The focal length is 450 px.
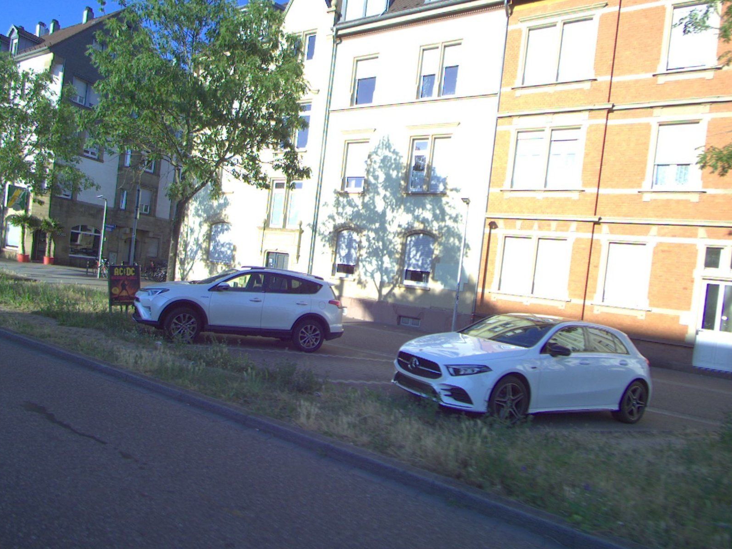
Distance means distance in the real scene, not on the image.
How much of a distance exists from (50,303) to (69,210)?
2761 centimetres

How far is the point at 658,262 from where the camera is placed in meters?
14.3

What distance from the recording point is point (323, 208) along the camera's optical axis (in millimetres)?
20058

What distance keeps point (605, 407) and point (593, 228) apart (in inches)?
381

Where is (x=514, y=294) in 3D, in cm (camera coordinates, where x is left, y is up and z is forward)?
(-509, -67, 1594)

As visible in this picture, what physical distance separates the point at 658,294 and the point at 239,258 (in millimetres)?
17169

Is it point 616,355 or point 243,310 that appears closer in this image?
point 616,355

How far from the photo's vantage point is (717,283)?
1380 centimetres

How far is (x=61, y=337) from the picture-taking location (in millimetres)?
7109

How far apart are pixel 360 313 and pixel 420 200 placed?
16.4 ft

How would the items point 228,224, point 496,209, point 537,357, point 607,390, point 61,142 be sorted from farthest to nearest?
1. point 228,224
2. point 61,142
3. point 496,209
4. point 607,390
5. point 537,357

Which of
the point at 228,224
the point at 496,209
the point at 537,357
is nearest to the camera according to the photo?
the point at 537,357

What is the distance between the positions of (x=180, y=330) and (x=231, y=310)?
1041 mm

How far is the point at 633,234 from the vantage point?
1463 cm

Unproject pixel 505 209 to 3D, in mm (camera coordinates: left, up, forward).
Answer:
(-4899, 2188, 16355)

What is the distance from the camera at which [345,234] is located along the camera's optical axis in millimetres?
19712

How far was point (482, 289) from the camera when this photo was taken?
16519 millimetres

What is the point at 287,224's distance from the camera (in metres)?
20.9

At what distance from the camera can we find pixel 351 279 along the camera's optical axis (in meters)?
19.1

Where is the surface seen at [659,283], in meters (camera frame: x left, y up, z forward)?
(-8.88, -0.28, 14.25)

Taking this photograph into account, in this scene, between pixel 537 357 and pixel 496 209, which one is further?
pixel 496 209

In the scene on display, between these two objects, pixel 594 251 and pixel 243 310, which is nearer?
pixel 243 310

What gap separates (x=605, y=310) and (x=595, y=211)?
3076mm
